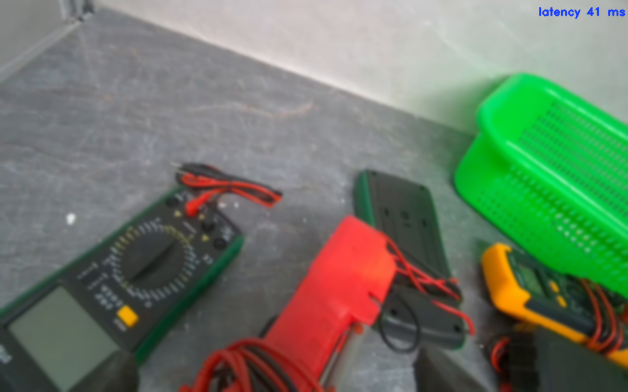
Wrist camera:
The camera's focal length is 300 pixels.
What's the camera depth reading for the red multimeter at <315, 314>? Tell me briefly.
177 mm from the camera.
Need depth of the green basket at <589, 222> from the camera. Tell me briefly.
327 mm.
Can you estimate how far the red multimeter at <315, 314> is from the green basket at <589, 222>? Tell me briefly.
Roughly 307 mm in a straight line.
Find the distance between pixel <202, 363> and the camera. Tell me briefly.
I'd estimate 208 mm.
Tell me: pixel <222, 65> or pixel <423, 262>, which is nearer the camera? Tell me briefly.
The nearer one is pixel <423, 262>.
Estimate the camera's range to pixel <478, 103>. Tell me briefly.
Pixel <478, 103> sits about 536 mm away.
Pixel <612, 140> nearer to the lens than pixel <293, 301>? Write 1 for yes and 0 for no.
0
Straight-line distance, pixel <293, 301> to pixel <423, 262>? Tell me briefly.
Around 160 mm.
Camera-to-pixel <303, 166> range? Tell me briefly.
The depth is 363 mm.
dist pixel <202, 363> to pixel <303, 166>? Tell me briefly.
Around 226 mm.
